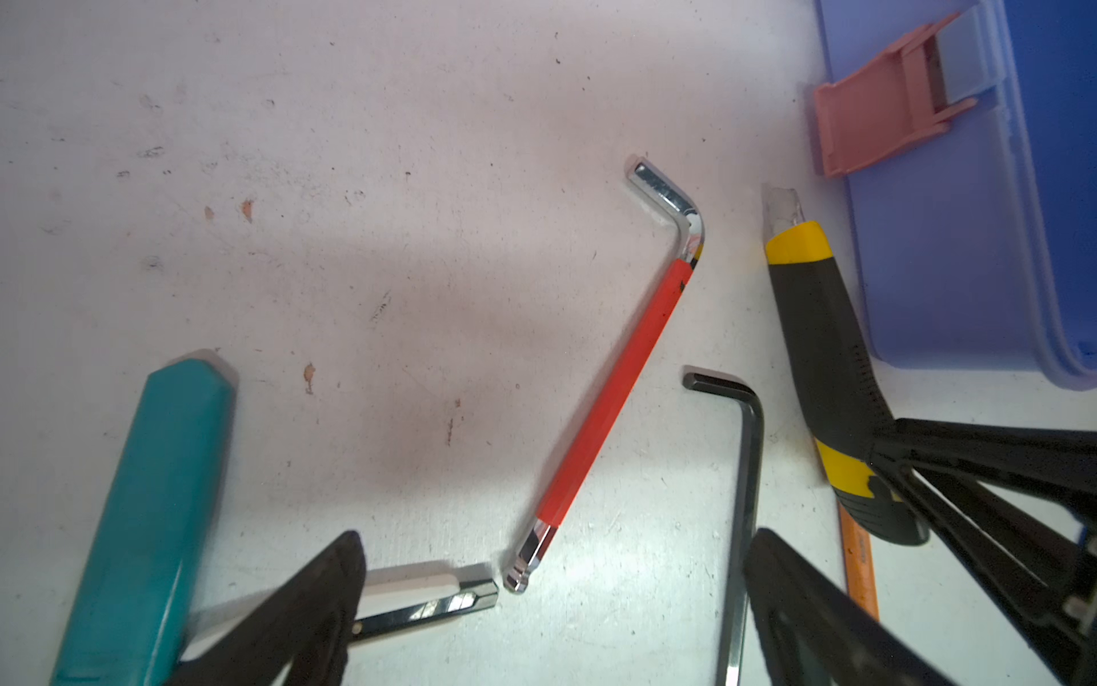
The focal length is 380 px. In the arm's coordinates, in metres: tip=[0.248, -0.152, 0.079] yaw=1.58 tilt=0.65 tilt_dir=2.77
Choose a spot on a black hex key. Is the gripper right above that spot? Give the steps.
Black hex key: pixel (745, 475)
Where the gripper would land: (502, 488)
Offset right in the image ≈ 0.121 m
Offset up in the image ≈ -0.001 m
Image right, in the arm's axes = (cos(yaw), sin(yaw)) = (cos(1.58), sin(1.58)) = (-0.009, 1.000)
Image up, in the arm's axes = (-sin(yaw), cos(yaw)) = (-1.000, -0.009)
Move = offset right * image right + offset up * image up = 0.121 * (-0.009, 1.000) + (-0.001) * (-1.000, -0.009) = (0.000, 0.121) m
New position = tip + move = (0.248, -0.152) + (0.000, 0.121) = (0.248, -0.031) m
Distance to move = sqrt(0.000^2 + 0.121^2) = 0.121 m
Lined up (within 0.02 m)? 0.121 >= 0.02, so no
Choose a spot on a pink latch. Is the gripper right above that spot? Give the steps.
Pink latch: pixel (873, 119)
Where the gripper would land: (502, 488)
Offset right in the image ≈ 0.182 m
Offset up in the image ≈ 0.167 m
Image right, in the arm's axes = (cos(yaw), sin(yaw)) = (cos(1.58), sin(1.58)) = (-0.009, 1.000)
Image up, in the arm's axes = (-sin(yaw), cos(yaw)) = (-1.000, -0.009)
Move = offset right * image right + offset up * image up = 0.182 * (-0.009, 1.000) + 0.167 * (-1.000, -0.009) = (-0.169, 0.180) m
New position = tip + move = (0.248, -0.152) + (-0.169, 0.180) = (0.079, 0.028) m
Distance to move = sqrt((-0.169)^2 + 0.180^2) = 0.247 m
Lined up (within 0.02 m)? 0.247 >= 0.02, so no
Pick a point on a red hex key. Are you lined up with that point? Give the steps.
Red hex key: pixel (611, 392)
Where the gripper would land: (502, 488)
Offset right in the image ≈ 0.046 m
Offset up in the image ≈ 0.038 m
Image right, in the arm's axes = (cos(yaw), sin(yaw)) = (cos(1.58), sin(1.58)) = (-0.009, 1.000)
Image up, in the arm's axes = (-sin(yaw), cos(yaw)) = (-1.000, -0.009)
Move = offset right * image right + offset up * image up = 0.046 * (-0.009, 1.000) + 0.038 * (-1.000, -0.009) = (-0.038, 0.046) m
New position = tip + move = (0.248, -0.152) + (-0.038, 0.046) = (0.210, -0.106) m
Distance to move = sqrt((-0.038)^2 + 0.046^2) = 0.060 m
Lined up (within 0.02 m)? 0.060 >= 0.02, so no
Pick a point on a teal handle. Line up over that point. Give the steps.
Teal handle: pixel (153, 505)
Where the gripper would land: (502, 488)
Offset right in the image ≈ -0.113 m
Offset up in the image ≈ 0.005 m (as if seen from straight overhead; perspective puts the point's pixel below the landing spot)
Image right, in the arm's axes = (cos(yaw), sin(yaw)) = (cos(1.58), sin(1.58)) = (-0.009, 1.000)
Image up, in the arm's axes = (-sin(yaw), cos(yaw)) = (-1.000, -0.009)
Move = offset right * image right + offset up * image up = -0.113 * (-0.009, 1.000) + 0.005 * (-1.000, -0.009) = (-0.004, -0.113) m
New position = tip + move = (0.248, -0.152) + (-0.004, -0.113) = (0.244, -0.265) m
Distance to move = sqrt((-0.004)^2 + (-0.113)^2) = 0.113 m
Already lined up (within 0.02 m)? 0.113 >= 0.02, so no
